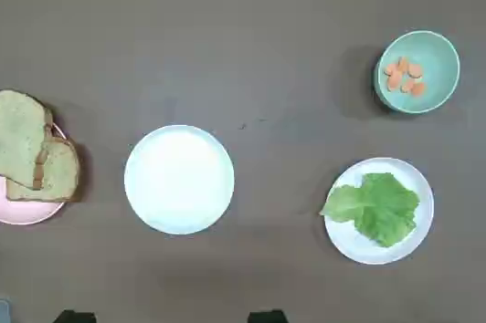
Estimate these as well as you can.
Width of the separate white plate at pixel (178, 171) greater than 45 centimetres?
Answer: no
If you measured straight from the pale green bowl at pixel (426, 47) to the separate white plate at pixel (178, 171) with a ruler, what would you get? Write numbers in words.
Answer: forty-four centimetres
How far away does the separate white plate at pixel (178, 171) sit from the point where this was shot? Write numbers in words.
Answer: fifty-nine centimetres
